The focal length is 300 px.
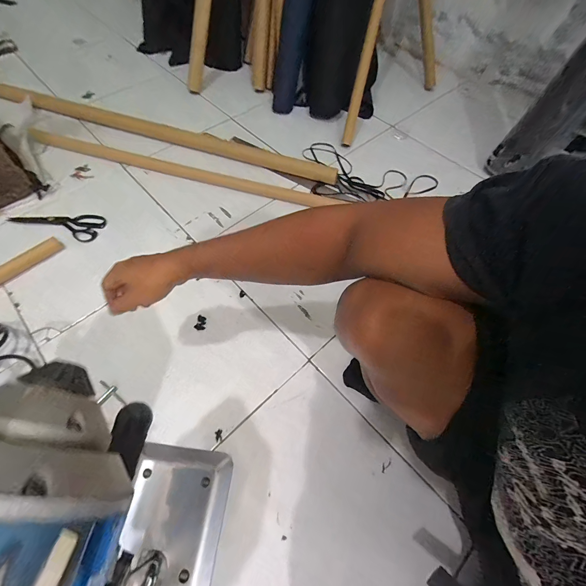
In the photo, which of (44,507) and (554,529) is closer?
(44,507)

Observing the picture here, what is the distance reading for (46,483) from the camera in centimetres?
16.0

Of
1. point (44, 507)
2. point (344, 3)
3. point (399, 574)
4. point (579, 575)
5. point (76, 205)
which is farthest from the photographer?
point (76, 205)

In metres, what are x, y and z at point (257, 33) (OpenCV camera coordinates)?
(-0.117, -0.842, 0.962)

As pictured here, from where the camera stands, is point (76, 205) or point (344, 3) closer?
point (344, 3)

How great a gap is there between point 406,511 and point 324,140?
1.183 meters

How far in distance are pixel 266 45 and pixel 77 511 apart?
120.1 centimetres

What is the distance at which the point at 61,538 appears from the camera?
0.157 metres

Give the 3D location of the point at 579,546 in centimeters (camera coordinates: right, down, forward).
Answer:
(18.5, 16.4, 19.1)

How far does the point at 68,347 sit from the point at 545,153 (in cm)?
147.1

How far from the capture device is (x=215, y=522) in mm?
492

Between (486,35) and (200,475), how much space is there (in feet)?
4.907

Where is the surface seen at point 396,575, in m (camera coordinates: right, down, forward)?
(0.163, 0.444, 0.465)

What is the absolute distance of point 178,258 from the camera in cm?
36.6

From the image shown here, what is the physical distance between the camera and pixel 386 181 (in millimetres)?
885

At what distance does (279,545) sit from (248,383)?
26.2 centimetres

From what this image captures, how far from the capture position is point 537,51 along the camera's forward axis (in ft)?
3.805

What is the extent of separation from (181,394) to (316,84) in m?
0.993

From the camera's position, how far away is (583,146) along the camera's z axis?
1020 millimetres

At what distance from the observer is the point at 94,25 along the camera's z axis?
157.7 centimetres

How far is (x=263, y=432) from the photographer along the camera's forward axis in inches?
21.99

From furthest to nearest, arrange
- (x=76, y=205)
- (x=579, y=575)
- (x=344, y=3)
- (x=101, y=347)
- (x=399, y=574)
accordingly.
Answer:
1. (x=76, y=205)
2. (x=344, y=3)
3. (x=101, y=347)
4. (x=399, y=574)
5. (x=579, y=575)

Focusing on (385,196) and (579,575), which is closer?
(579,575)
